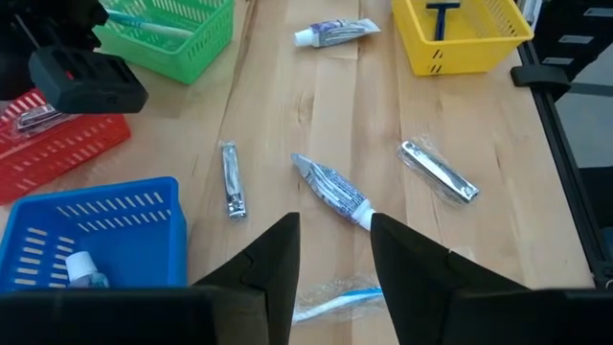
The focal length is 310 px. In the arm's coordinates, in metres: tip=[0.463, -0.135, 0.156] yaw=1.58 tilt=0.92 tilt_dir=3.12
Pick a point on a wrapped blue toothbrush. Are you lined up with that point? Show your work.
Wrapped blue toothbrush: pixel (334, 297)
Going straight down, the gripper lands at: (317, 305)
Error right in the image ≈ 0.013 m
Error up in the image ≈ 0.007 m
Image right, in the arm's axes = (cos(yaw), sin(yaw)) = (cos(1.58), sin(1.58)) = (-0.009, 1.000)
Image up, in the arm's axes = (-sin(yaw), cos(yaw)) = (-1.000, -0.009)
Move = error right × image right + error up × image up = 0.013 × (-0.009, 1.000) + 0.007 × (-1.000, -0.009) = (-0.007, 0.013) m
New position = tip + move = (0.463, -0.135) + (-0.007, 0.013) = (0.456, -0.122) m
Length of the move = √((-0.007)² + 0.013²) = 0.015 m
Lined up (within 0.02 m)? 0.015 < 0.02, so yes
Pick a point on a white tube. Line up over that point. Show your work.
White tube: pixel (329, 187)
Going straight down, the gripper lands at: (317, 305)
Error right in the image ≈ 0.011 m
Error up in the image ≈ 0.092 m
Image right, in the arm's axes = (cos(yaw), sin(yaw)) = (cos(1.58), sin(1.58)) = (-0.009, 1.000)
Image up, in the arm's axes = (-sin(yaw), cos(yaw)) = (-1.000, -0.009)
Move = error right × image right + error up × image up = 0.011 × (-0.009, 1.000) + 0.092 × (-1.000, -0.009) = (-0.092, 0.010) m
New position = tip + move = (0.463, -0.135) + (-0.092, 0.010) = (0.371, -0.125) m
Length of the move = √((-0.092)² + 0.010²) = 0.093 m
Lined up before moving (within 0.02 m)? 0.093 ≥ 0.02, so no
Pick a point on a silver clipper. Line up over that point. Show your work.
Silver clipper: pixel (230, 179)
Going straight down, the gripper lands at: (317, 305)
Error right in the image ≈ -0.077 m
Error up in the image ≈ 0.104 m
Image right, in the arm's axes = (cos(yaw), sin(yaw)) = (cos(1.58), sin(1.58)) = (-0.009, 1.000)
Image up, in the arm's axes = (-sin(yaw), cos(yaw)) = (-1.000, -0.009)
Move = error right × image right + error up × image up = -0.077 × (-0.009, 1.000) + 0.104 × (-1.000, -0.009) = (-0.103, -0.078) m
New position = tip + move = (0.463, -0.135) + (-0.103, -0.078) = (0.360, -0.213) m
Length of the move = √((-0.103)² + (-0.078)²) = 0.129 m
Lined up before moving (within 0.02 m)? 0.129 ≥ 0.02, so no
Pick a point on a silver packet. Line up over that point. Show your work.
Silver packet: pixel (438, 172)
Going straight down, the gripper lands at: (317, 305)
Error right in the image ≈ 0.112 m
Error up in the image ≈ 0.112 m
Image right, in the arm's axes = (cos(yaw), sin(yaw)) = (cos(1.58), sin(1.58)) = (-0.009, 1.000)
Image up, in the arm's axes = (-sin(yaw), cos(yaw)) = (-1.000, -0.009)
Move = error right × image right + error up × image up = 0.112 × (-0.009, 1.000) + 0.112 × (-1.000, -0.009) = (-0.113, 0.111) m
New position = tip + move = (0.463, -0.135) + (-0.113, 0.111) = (0.350, -0.024) m
Length of the move = √((-0.113)² + 0.111²) = 0.158 m
Lined up before moving (within 0.02 m)? 0.158 ≥ 0.02, so no
